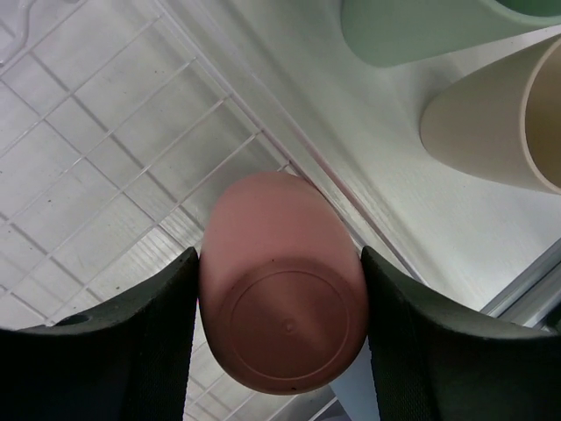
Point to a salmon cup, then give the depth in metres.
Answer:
[280, 303], 0.103 metres

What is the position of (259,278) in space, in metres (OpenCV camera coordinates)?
(-0.008, 0.019, 0.101)

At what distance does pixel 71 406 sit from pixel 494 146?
0.635ft

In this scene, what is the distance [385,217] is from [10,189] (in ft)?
0.831

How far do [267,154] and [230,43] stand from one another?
0.075 meters

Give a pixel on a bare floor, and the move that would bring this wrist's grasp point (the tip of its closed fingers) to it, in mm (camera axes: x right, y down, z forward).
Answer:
[96,158], offset (-120, -53, 70)

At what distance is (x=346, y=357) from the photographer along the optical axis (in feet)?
0.360

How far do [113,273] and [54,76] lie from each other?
129mm

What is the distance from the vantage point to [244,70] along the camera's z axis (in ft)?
0.738

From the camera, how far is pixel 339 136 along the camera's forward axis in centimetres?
24.3

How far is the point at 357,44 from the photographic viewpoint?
0.721 ft

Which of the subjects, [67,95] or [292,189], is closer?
[292,189]

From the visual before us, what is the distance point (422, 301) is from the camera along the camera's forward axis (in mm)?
87

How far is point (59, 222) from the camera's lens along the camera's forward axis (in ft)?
0.728

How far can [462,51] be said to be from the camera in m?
0.248

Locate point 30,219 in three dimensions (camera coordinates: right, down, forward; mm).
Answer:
(-165, 5, 219)

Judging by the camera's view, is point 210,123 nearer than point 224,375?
Yes

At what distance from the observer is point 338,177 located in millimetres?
248

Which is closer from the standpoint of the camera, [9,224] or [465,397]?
[465,397]
